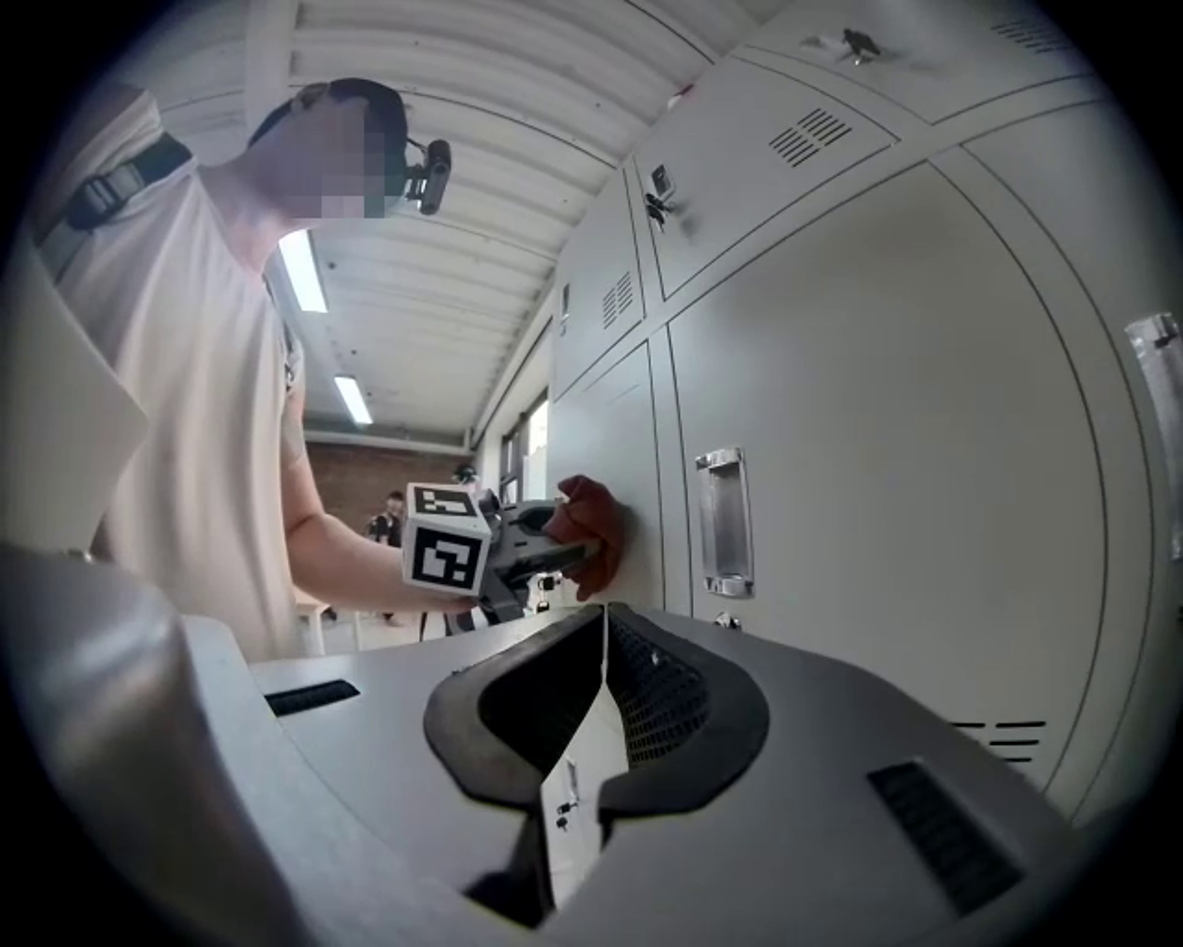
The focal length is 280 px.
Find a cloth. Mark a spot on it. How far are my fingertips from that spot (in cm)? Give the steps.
Where the fingertips would meet: pixel (579, 600), depth ≈ 10.7 cm
Cloth: pixel (588, 515), depth ≈ 26.0 cm
Ahead = object depth - fingertip depth = 26.0 - 10.7 = 15.3 cm
Right of the fingertips ≈ -0.1 cm
Down from the fingertips ≈ -1.0 cm
Total distance = √(ahead² + right² + down²) = √(15.3² + (-0.1)² + (-1.0)²) = 15.3 cm
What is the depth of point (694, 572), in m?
0.211
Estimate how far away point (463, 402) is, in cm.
335.5
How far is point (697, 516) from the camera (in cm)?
21.4
